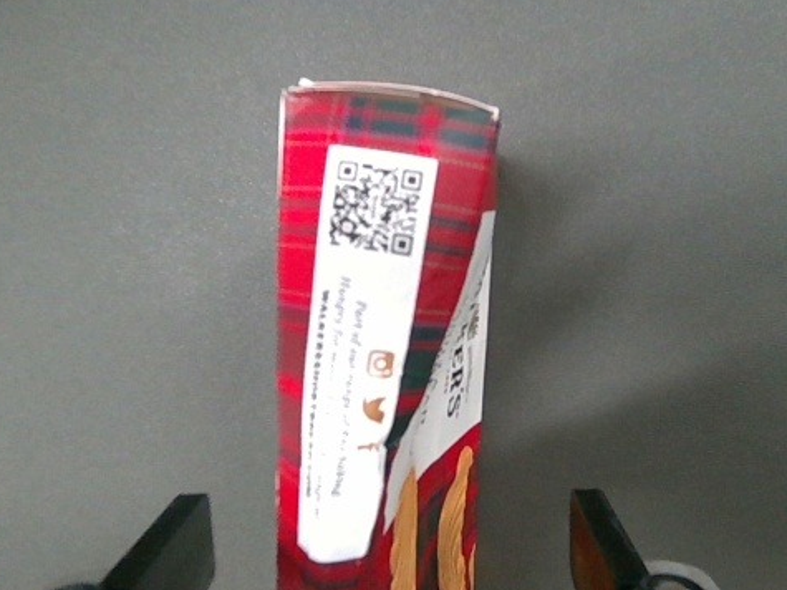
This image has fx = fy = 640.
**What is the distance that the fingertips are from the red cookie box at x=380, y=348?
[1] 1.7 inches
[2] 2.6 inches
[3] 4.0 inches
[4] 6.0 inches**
2

